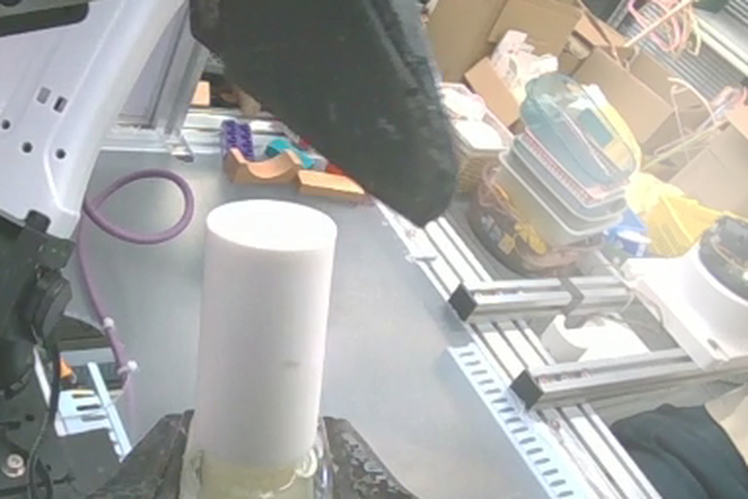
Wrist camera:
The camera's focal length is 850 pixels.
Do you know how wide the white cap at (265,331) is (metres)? ~0.015 meters
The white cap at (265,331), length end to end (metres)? ~0.033 meters
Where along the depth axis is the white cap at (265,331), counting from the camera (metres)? ~0.100 meters
